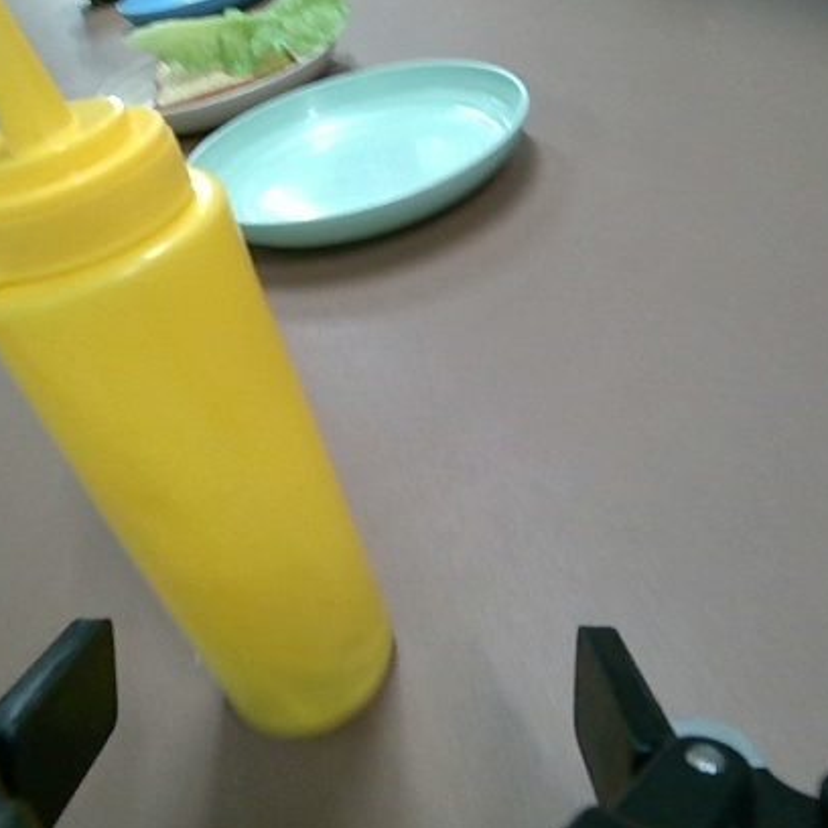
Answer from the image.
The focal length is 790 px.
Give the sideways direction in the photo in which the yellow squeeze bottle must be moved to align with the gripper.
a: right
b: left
a: right
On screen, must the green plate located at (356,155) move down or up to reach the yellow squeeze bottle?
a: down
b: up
a: down
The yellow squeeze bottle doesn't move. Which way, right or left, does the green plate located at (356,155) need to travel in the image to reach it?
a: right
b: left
b: left
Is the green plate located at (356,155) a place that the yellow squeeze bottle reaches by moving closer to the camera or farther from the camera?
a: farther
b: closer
a: farther
